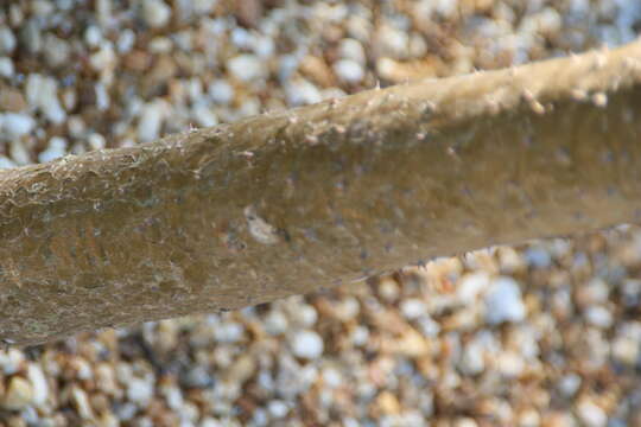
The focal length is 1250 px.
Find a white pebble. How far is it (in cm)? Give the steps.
Position in the image: (45, 97)
Edges: (31, 74), (61, 122)
Size in the image = √((61 − 31)² + (122 − 74)²) = 57 px
Real size ≈ 1.5 cm
Depth = focal length × real size / size in the image = 1250 × 1.5 / 57 = 32.9 cm
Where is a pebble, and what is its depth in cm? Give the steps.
Position in the image: (505, 301)
Edges: (503, 276), (505, 320)
Size in the image = √((505 − 503)² + (320 − 276)²) = 44 px
Real size ≈ 1.2 cm
Depth = focal length × real size / size in the image = 1250 × 1.2 / 44 = 34.1 cm
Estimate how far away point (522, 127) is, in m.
0.204
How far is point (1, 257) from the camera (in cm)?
24.2
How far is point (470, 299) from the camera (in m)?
0.347
